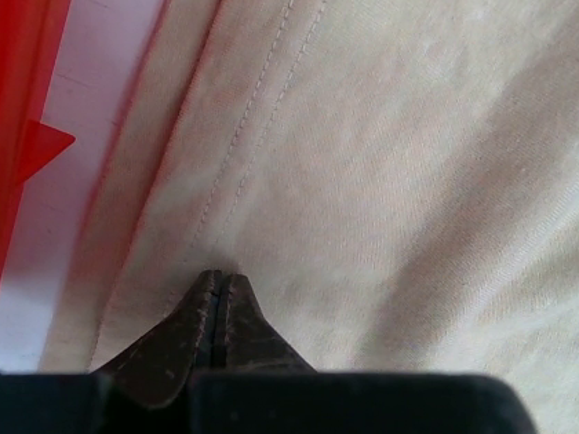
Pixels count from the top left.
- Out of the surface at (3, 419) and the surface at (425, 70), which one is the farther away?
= surface at (425, 70)
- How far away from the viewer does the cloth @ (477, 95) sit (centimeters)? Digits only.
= 14.2
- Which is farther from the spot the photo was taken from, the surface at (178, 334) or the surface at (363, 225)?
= surface at (363, 225)
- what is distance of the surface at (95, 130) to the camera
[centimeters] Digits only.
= 13.0
